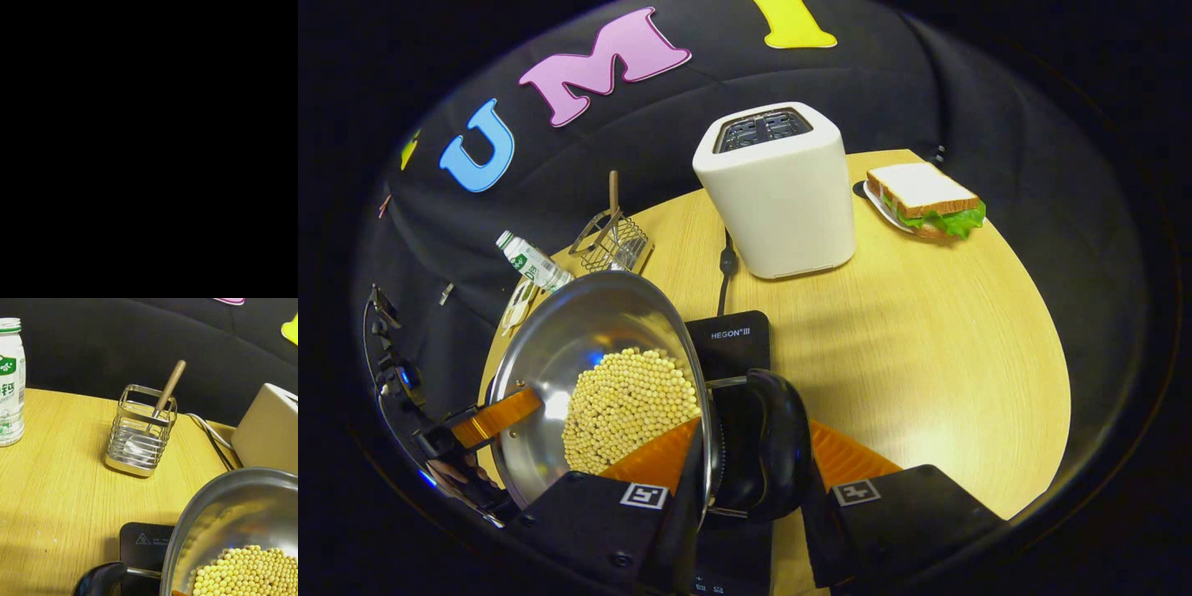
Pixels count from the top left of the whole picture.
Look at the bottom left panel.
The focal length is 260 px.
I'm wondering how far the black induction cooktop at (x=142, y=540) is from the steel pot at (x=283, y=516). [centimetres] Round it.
16
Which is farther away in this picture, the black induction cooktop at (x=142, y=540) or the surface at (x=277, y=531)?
surface at (x=277, y=531)
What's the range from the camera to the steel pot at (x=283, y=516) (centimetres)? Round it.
24
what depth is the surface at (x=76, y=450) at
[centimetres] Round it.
36
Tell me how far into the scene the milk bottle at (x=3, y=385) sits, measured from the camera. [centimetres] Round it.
27
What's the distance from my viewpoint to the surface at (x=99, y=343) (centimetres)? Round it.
52
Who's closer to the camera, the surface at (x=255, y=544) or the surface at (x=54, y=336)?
surface at (x=255, y=544)
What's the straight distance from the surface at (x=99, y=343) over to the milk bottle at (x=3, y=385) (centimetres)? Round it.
31
